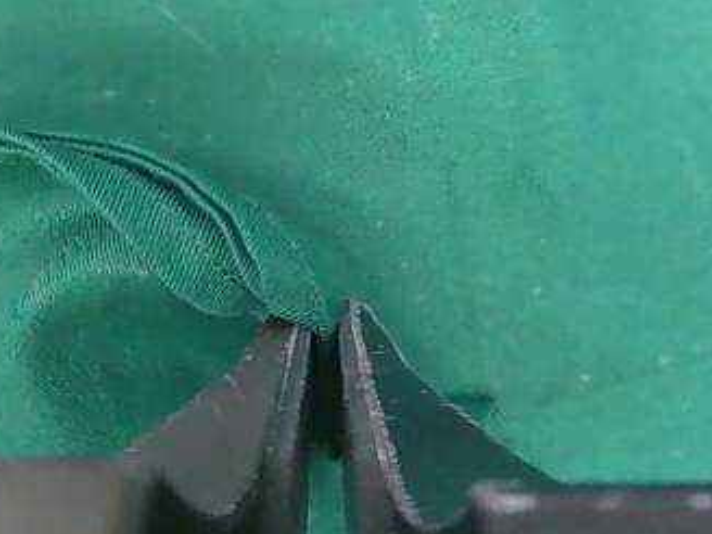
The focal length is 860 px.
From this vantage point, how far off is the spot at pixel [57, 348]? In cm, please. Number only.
18

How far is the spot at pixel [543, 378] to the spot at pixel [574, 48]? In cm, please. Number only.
8

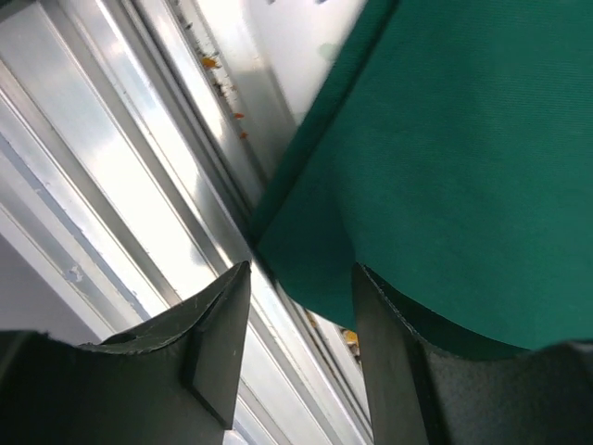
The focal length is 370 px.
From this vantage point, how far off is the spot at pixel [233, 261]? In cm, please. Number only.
16

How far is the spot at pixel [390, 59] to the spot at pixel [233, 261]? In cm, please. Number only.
10

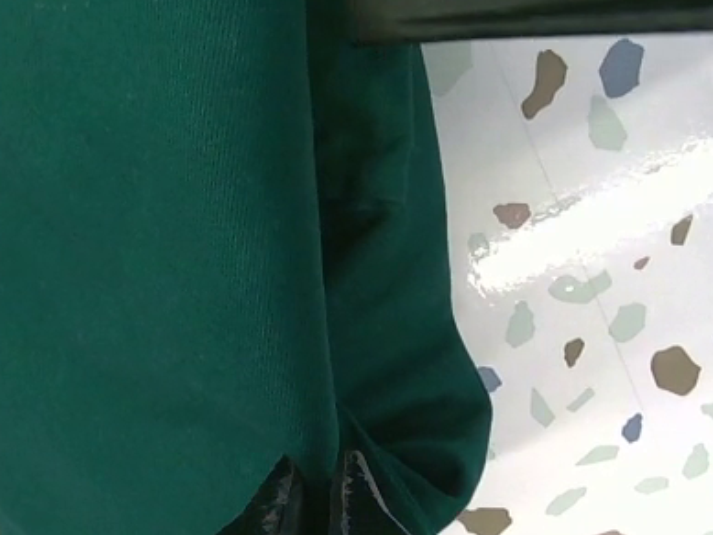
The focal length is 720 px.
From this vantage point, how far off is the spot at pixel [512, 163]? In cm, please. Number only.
22

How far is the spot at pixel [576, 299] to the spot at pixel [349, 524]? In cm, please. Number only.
15

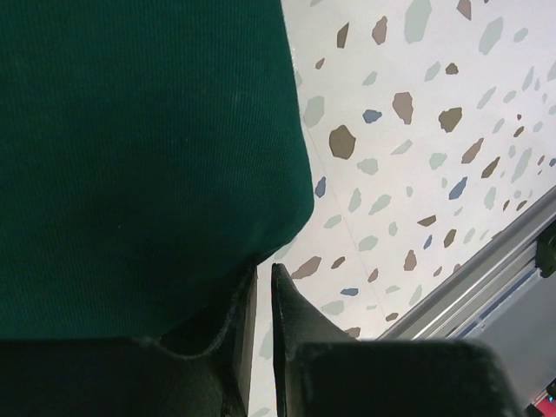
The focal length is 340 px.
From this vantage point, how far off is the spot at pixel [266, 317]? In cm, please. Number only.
20

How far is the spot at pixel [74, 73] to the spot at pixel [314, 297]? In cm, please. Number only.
17

